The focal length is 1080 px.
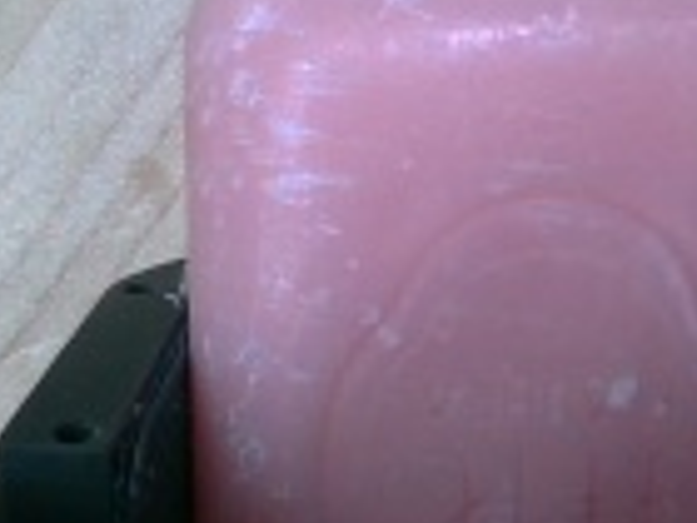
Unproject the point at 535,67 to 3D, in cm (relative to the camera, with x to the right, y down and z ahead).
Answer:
(1.1, -1.2, 6.6)

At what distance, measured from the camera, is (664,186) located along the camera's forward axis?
0.067 metres

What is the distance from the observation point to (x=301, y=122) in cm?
6.7

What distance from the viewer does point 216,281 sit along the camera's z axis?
71mm

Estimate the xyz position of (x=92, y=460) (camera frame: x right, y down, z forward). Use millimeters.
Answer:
(-15, 12, 65)

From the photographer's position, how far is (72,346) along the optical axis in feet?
0.261

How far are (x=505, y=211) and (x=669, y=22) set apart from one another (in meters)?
0.016

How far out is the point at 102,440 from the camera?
66mm

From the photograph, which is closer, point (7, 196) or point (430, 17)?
point (430, 17)

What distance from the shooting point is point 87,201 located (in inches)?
4.16

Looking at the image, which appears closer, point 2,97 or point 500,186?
point 500,186

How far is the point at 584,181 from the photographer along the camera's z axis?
6.6 cm

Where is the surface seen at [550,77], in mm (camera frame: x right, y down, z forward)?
(12, -11, 66)

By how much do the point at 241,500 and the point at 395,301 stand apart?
1.7 cm

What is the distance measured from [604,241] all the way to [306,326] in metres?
0.019

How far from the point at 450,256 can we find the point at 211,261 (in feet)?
0.052

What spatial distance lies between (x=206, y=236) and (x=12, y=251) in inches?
1.67

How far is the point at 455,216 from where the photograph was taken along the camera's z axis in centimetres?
6.7

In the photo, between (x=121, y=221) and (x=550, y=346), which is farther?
(x=121, y=221)

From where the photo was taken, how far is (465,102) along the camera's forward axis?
66 millimetres
